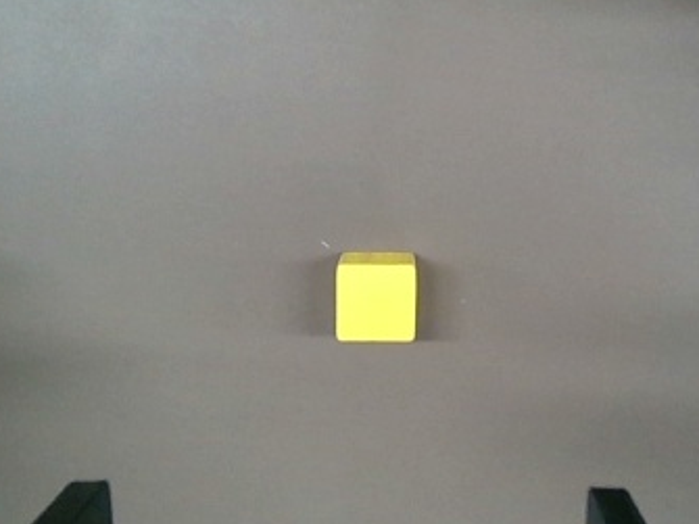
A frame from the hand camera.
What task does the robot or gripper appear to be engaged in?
The gripper appears to be positioned to pick up a yellow block from a flat grey surface.
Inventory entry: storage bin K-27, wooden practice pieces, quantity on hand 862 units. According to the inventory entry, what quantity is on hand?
862 units
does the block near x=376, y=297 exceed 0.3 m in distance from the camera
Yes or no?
Yes.
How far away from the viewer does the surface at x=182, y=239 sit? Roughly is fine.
~0.57 m.
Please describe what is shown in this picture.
The picture shows a single yellow block on a grey surface, viewed from above, with the dark tips of a gripper at the lower left and lower right.
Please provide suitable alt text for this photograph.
A yellow block rests on a plain grey surface, with two dark gripper fingertips visible at the bottom edge.
